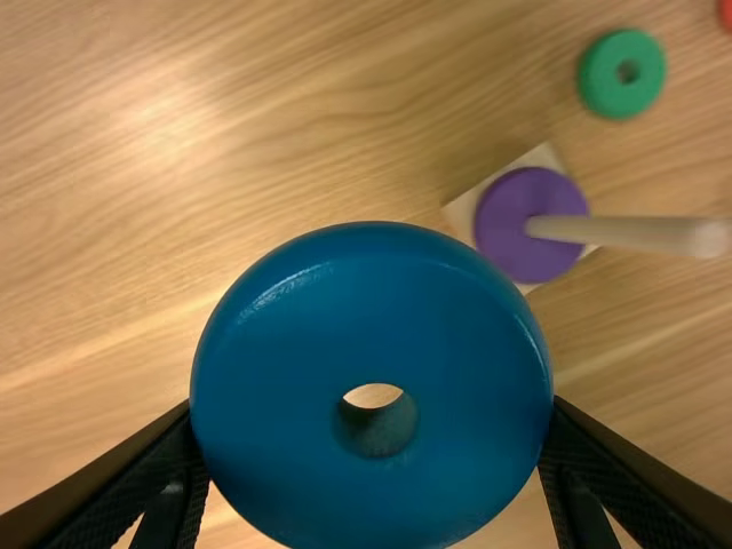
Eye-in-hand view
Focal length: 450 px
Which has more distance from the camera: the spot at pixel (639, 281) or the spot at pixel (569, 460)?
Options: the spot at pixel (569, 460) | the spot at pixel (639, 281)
the spot at pixel (639, 281)
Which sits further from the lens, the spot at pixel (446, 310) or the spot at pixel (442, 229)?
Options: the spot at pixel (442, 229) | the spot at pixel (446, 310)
the spot at pixel (442, 229)
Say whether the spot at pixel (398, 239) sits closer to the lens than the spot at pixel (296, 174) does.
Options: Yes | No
Yes
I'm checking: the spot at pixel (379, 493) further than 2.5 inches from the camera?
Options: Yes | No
Yes
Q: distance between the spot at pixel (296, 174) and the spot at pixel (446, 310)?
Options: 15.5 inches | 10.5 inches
10.5 inches
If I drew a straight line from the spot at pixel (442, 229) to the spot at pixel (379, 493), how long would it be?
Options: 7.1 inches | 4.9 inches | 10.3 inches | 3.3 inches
10.3 inches
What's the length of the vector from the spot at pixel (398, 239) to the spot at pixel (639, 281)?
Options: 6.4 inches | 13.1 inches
13.1 inches
